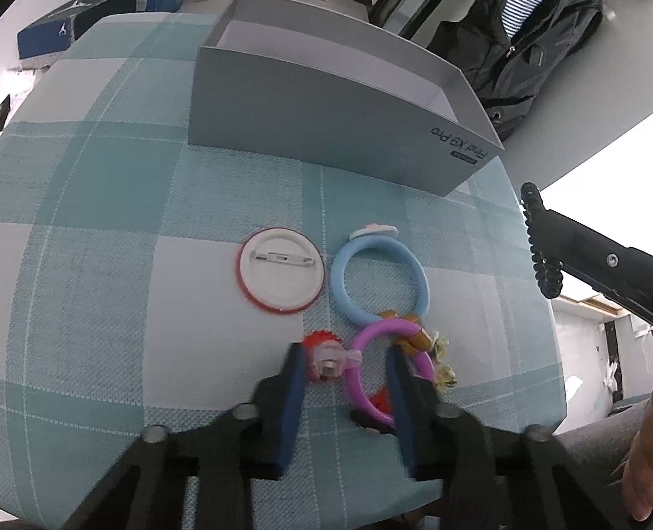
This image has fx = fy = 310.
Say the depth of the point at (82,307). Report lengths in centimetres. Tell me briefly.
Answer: The point at (82,307) lies at roughly 9.9 cm from the camera.
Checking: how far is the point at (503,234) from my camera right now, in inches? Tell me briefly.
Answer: In camera coordinates, the point at (503,234) has a depth of 9.0 in.
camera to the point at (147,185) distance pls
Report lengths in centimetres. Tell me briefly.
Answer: Relative to the camera, the point at (147,185) sits at a depth of 13.1 cm.
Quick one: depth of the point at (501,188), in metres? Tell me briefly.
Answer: The point at (501,188) lies at roughly 0.258 m from the camera.
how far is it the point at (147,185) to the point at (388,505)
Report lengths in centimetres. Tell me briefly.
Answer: The Euclidean distance from the point at (147,185) to the point at (388,505) measures 19.9 cm.
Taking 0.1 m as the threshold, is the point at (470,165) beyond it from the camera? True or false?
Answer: True.
